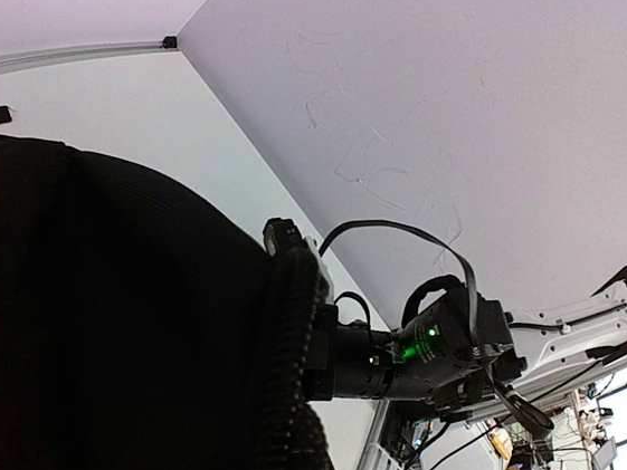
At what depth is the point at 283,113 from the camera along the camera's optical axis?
2.154 ft

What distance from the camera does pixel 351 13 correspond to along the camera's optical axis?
546 mm

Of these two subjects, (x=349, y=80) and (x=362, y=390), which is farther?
(x=349, y=80)

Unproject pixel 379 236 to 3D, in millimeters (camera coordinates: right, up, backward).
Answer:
(121, -2, -691)

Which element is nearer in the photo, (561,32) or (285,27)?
(561,32)

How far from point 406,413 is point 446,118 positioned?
0.496 m

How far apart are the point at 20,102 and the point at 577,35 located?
2.518 ft

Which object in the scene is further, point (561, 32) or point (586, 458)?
point (586, 458)

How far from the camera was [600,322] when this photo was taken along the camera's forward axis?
1.039ft

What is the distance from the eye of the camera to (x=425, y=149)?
0.602 metres

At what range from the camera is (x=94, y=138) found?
40.4 centimetres

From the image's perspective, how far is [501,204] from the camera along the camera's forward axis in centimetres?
59.3

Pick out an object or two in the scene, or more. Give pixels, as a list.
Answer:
- student bag [96, 334]

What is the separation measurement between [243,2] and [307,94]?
0.698 feet

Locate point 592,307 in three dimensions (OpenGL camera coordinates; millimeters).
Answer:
(302, -77, -330)

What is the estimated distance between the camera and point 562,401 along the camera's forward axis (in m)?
2.398

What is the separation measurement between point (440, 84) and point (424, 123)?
0.232 feet

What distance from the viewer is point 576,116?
0.486 metres
